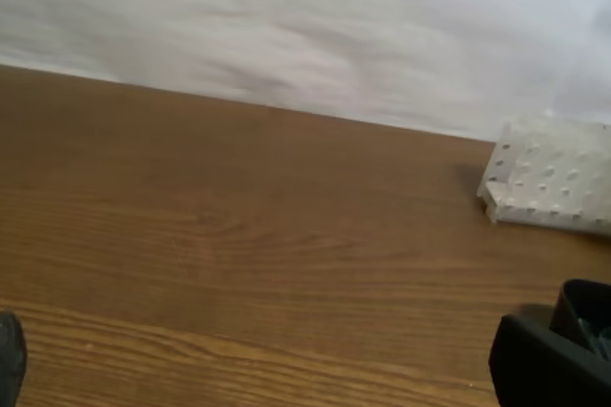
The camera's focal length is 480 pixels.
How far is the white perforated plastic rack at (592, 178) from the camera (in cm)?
44.9
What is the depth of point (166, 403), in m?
0.264
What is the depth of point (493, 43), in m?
0.562
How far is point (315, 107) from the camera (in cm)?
62.9
